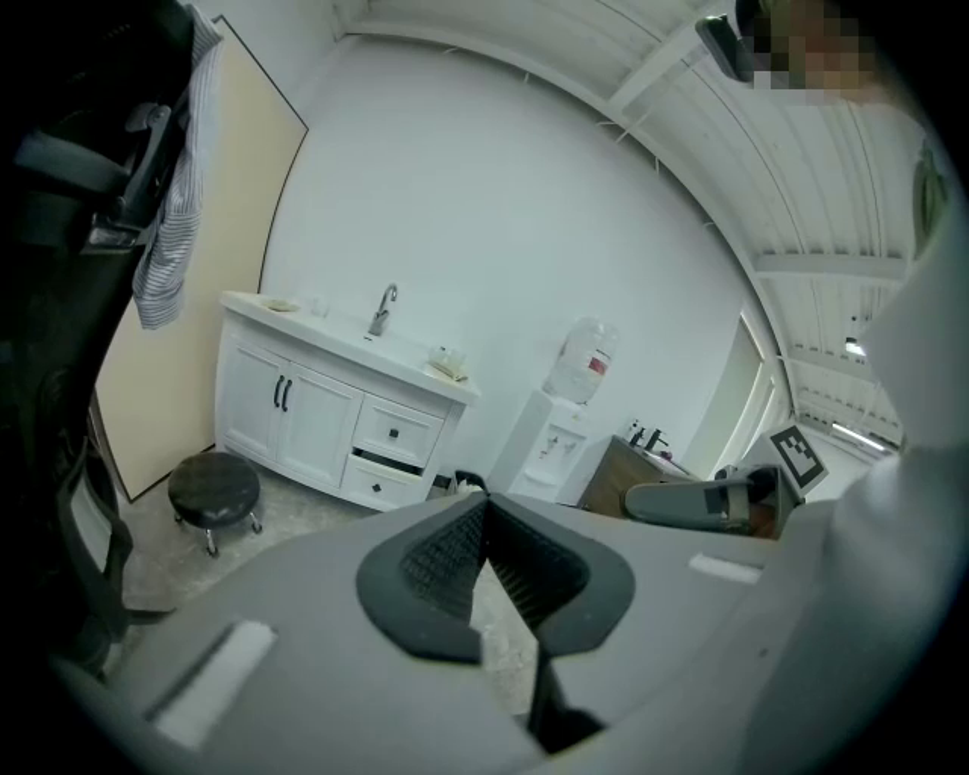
breadth of the drawer at (x=395, y=432)	27.4 centimetres.
